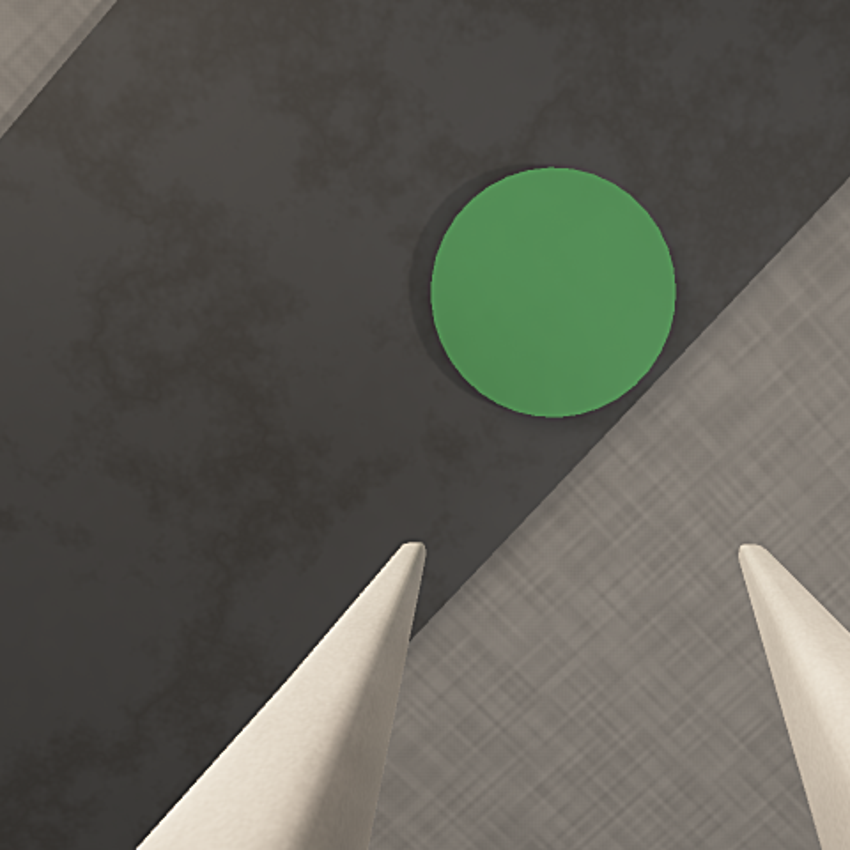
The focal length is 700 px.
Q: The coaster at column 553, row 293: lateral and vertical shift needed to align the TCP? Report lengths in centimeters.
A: 0.6 centimetres to the left and 1.1 centimetres up, then it's aligned.
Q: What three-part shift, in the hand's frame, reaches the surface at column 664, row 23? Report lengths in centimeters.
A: Head 3.2 centimetres to the right, 9.6 centimetres up and 17.4 centimetres forward.
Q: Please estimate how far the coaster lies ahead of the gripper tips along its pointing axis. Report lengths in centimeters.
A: Close to 13.2 centimetres.
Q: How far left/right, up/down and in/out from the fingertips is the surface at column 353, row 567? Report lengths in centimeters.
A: Estimate: 8.0 centimetres to the left, 8.5 centimetres down and 9.1 centimetres forward.
